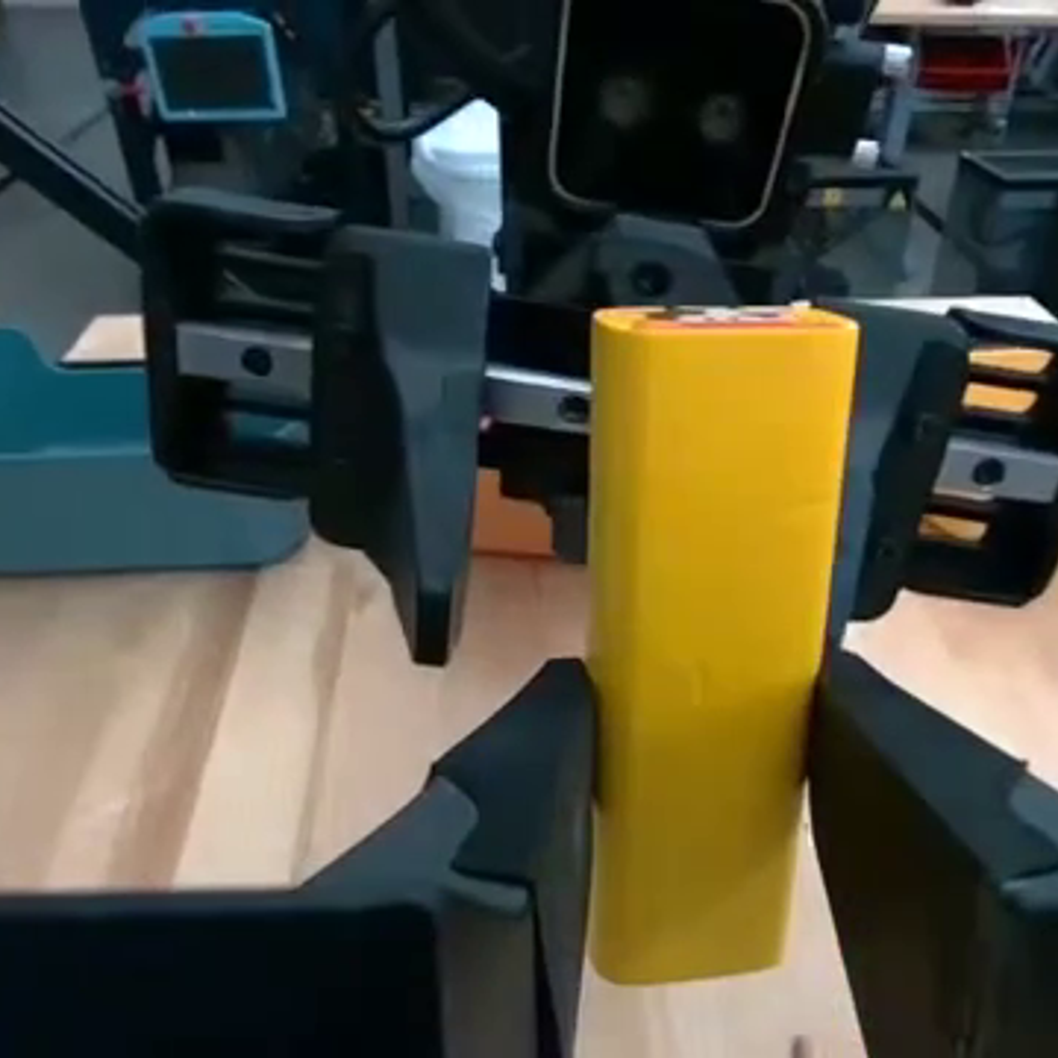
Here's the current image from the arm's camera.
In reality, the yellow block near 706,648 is 2.3 centimeters wide.
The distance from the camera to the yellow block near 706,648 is 9.4 centimeters.
